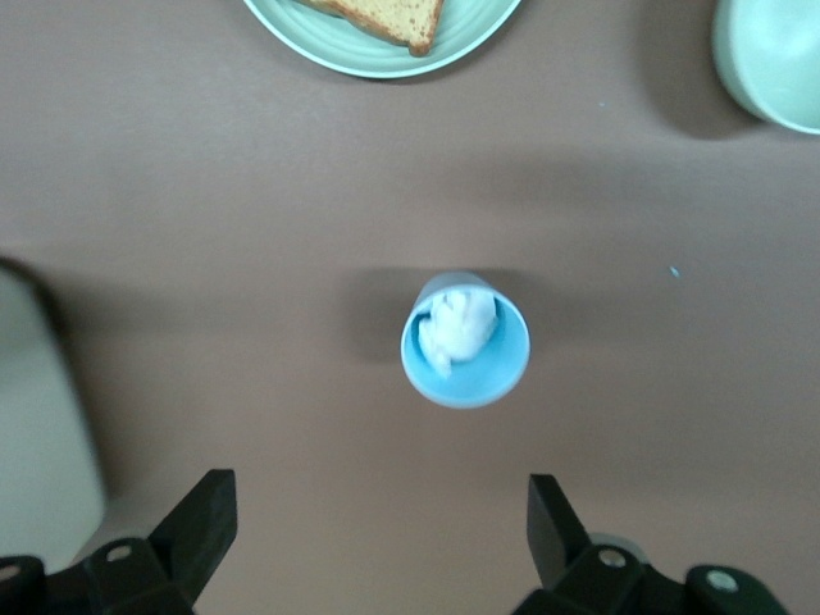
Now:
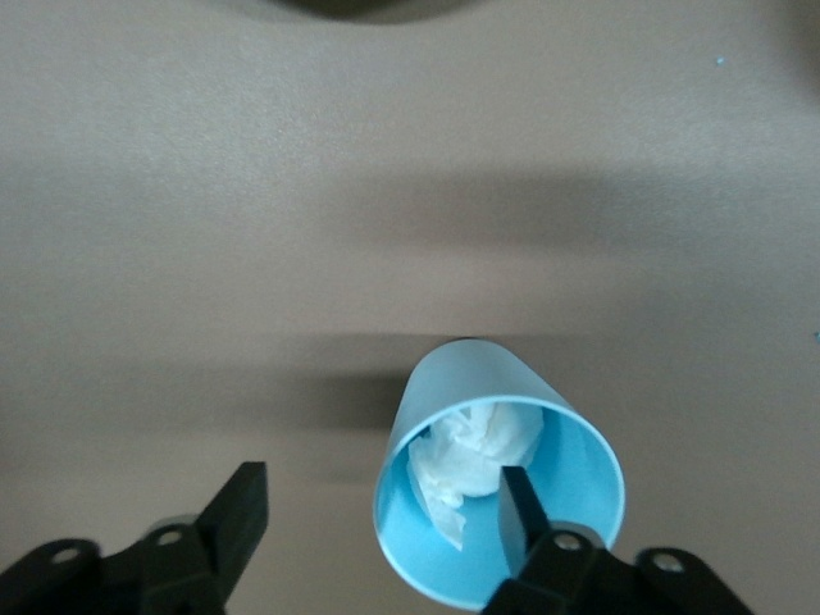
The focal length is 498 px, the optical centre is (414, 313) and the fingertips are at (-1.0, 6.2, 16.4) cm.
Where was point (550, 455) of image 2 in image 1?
[500, 333]
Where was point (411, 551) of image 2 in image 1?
[424, 378]
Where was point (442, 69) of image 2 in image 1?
[439, 109]
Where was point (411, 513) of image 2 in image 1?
[421, 362]
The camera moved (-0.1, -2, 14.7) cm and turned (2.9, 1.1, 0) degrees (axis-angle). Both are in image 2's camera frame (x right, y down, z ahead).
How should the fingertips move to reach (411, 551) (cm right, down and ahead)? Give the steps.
Same point in image 1: (424, 378)
Lens distortion: small
Corrected for the turn = (424, 378) rotated by (-2.9, -1.1, 0) degrees = (414, 404)
Shift in y = 404 - 551 = -147 px
Pixels from centre = 404 - 313 = 91 px
Depth = (focal length × move down - pixels from centre × move ahead) / shift = (498 × (-2) - 91 × 14.7) / (-147) = (-996 - 1337.7) / (-147) = -2333.7 / (-147) = 15.9 cm
Right of the camera = (x - centre x) × depth / focal length = (411 - 414) × 15.9 / 498 = -0.1 cm
Down from the camera = (y - centre y) × depth / focal length = (551 - 313) × 15.9 / 498 = 7.6 cm
Offset = (right, down, depth) - fingertips = (-0.1, 7.6, 15.9) - (-1.0, 6.2, 16.4) = (0.9, 1.4, -0.5) cm
Is that point where the fingertips would close? maybe
